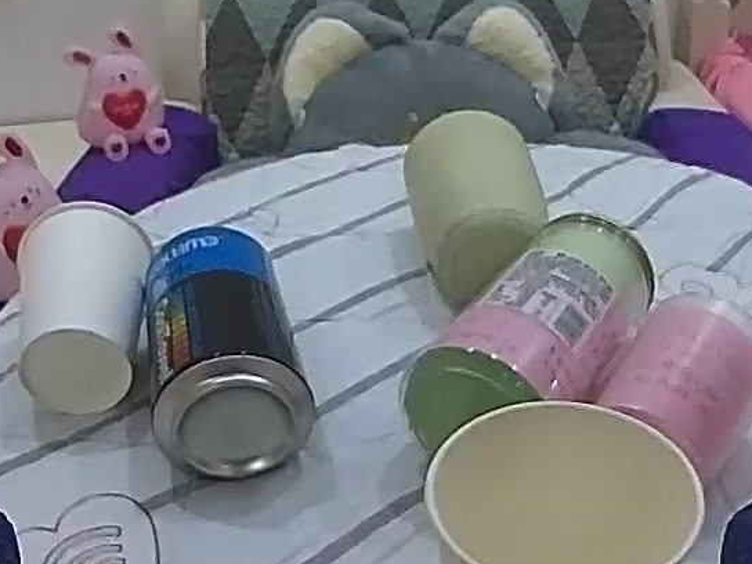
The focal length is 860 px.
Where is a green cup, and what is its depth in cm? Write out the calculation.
Location: (470, 179)
Edges: (414, 223), (538, 182)
Size in pixels = sqrt((538 - 414)^2 + (223 - 182)^2) = 131 px
Actual size ≈ 7.0 cm
Distance = focal length * actual size / size in pixels = 860 * 7.0 / 131 = 46.0 cm
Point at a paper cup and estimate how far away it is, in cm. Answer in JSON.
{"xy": [87, 253], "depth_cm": 38.8}
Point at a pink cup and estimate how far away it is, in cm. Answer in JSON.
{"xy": [701, 365], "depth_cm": 30.6}
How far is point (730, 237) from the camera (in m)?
0.500
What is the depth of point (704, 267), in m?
0.471
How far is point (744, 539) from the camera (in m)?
0.102
